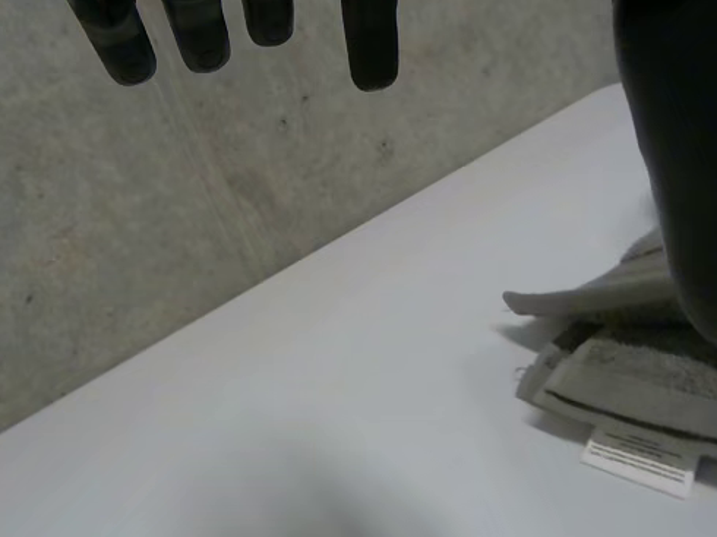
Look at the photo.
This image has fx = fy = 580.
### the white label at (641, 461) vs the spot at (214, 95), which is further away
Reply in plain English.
The spot at (214, 95) is further.

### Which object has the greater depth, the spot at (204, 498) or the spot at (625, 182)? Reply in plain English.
The spot at (625, 182) is the farther one.

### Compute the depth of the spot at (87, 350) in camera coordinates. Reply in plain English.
It's roughly 58.3 centimeters from the lens.

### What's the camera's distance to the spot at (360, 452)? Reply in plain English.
I'd say 32.4 centimeters.

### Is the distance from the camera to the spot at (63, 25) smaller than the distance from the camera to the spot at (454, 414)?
no

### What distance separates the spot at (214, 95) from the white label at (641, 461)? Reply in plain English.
Approximately 52.7 centimeters.

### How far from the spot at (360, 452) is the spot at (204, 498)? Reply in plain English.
9.8 centimeters or so.

